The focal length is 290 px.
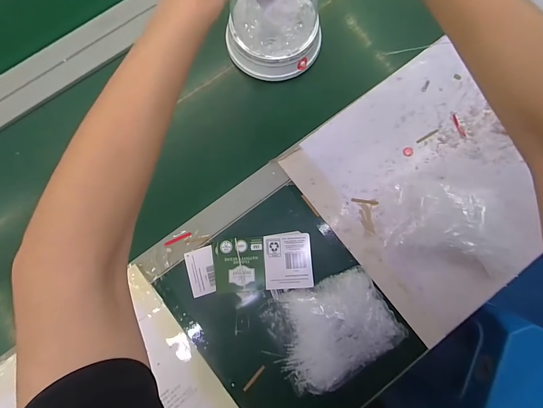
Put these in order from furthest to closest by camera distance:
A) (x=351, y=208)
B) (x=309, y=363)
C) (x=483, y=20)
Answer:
(x=351, y=208) > (x=309, y=363) > (x=483, y=20)

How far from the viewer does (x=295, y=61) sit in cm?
43.9

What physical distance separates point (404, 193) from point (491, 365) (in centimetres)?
52.7

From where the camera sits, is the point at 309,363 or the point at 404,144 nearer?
the point at 309,363

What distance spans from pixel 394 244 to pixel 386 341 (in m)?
0.13

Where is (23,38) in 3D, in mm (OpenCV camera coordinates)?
(-618, -413, 710)

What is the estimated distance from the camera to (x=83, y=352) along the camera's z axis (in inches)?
6.74

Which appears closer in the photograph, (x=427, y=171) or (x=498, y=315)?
(x=427, y=171)

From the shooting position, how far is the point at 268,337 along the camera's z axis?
0.39m

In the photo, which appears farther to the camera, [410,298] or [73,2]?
[73,2]

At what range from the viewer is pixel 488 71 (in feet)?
0.82

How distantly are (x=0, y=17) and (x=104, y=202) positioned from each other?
0.82 meters

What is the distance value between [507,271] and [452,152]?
18.2cm

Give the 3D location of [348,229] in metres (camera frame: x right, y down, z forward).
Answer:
(0.112, 0.036, 0.416)

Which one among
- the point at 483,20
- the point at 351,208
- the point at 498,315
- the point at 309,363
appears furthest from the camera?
the point at 498,315

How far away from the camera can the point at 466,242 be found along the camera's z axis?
377 millimetres

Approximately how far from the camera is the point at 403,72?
460 mm

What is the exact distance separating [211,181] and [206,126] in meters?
0.09

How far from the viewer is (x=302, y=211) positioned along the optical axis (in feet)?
1.38

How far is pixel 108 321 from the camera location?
7.31 inches

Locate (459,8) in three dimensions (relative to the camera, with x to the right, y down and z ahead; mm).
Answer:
(161, -168, 245)

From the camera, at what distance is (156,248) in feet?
1.35

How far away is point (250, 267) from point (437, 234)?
10.07 inches
